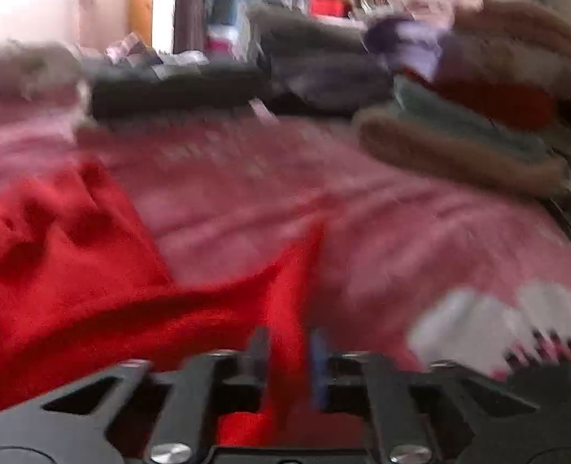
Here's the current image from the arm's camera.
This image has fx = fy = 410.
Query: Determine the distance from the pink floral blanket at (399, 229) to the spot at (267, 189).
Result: About 4.4 inches.
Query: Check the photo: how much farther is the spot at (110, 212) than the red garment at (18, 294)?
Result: It's 2.7 inches deeper.
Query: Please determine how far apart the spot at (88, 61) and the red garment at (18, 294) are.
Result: About 25.5 inches apart.
